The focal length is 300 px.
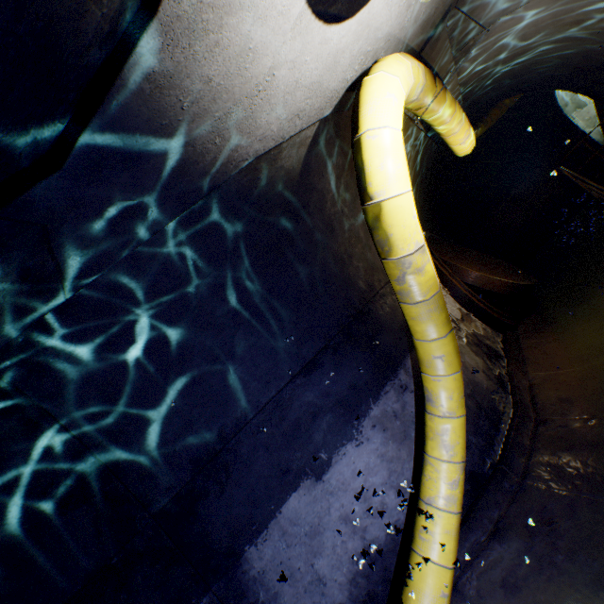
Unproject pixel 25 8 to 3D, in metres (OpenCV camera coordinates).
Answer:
(-0.92, -0.98, 1.01)

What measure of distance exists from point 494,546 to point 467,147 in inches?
229

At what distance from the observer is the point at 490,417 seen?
4.09m

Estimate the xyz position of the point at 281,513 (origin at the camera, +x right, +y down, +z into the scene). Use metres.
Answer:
(-0.23, 2.39, 3.41)

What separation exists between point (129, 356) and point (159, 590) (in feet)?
7.77

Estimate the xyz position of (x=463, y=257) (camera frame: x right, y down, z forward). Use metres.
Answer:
(3.95, -1.09, 7.37)

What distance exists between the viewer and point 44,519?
2.74m

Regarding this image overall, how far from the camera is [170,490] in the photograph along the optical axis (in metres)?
3.26

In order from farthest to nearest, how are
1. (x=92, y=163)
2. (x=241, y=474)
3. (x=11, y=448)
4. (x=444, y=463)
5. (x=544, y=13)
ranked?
(x=544, y=13), (x=241, y=474), (x=444, y=463), (x=11, y=448), (x=92, y=163)

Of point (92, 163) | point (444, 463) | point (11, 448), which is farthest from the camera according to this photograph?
point (444, 463)

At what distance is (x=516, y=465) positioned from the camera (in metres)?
3.72

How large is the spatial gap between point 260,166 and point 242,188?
0.88 ft

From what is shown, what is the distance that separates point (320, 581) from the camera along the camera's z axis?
3270 millimetres

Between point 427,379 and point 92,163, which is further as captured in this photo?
point 427,379

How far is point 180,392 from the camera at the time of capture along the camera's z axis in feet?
10.7

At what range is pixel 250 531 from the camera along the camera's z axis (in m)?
3.32

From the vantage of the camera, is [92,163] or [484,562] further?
[484,562]

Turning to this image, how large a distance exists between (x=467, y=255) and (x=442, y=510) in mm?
6524

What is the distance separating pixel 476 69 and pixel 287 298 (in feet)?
17.7

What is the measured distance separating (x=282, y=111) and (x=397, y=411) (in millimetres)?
3458

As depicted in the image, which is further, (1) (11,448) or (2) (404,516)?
(2) (404,516)

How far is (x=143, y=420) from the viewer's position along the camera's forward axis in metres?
3.13

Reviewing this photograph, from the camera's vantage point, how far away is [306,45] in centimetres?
202
